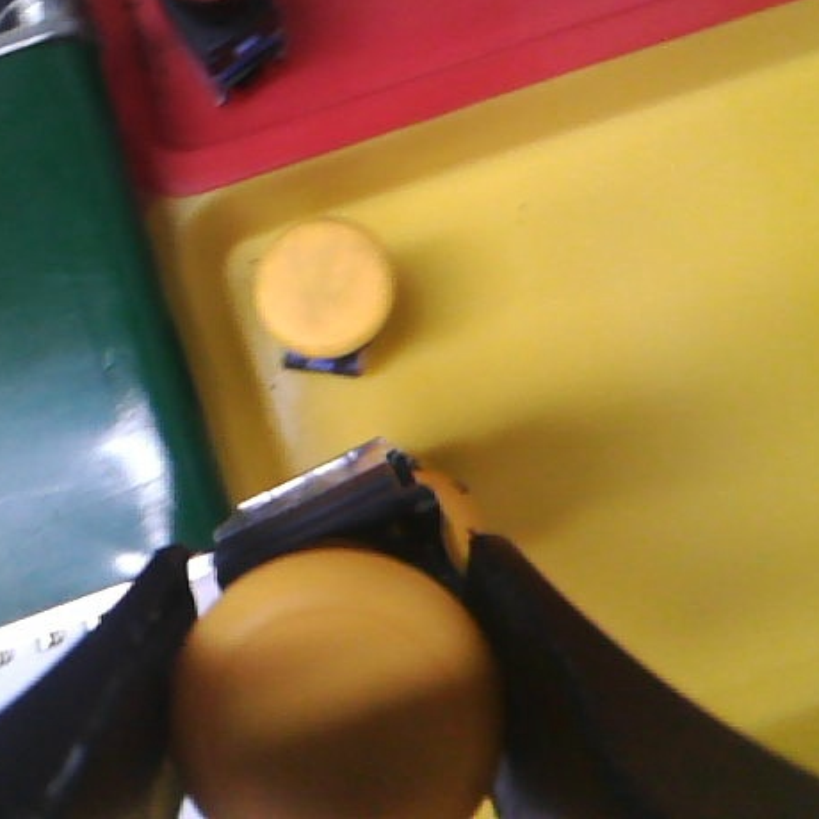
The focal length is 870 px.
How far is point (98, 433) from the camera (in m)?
0.241
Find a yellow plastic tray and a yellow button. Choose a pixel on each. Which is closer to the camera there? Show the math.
Yellow plastic tray: pixel (640, 339), depth ≈ 30.9 cm
Yellow button: pixel (323, 280), depth ≈ 23.7 cm
Comparison: 23.7 < 30.9
Answer: yellow button
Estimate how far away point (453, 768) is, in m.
0.089
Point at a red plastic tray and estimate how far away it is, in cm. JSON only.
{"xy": [397, 45], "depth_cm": 32.0}
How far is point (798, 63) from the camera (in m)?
0.316
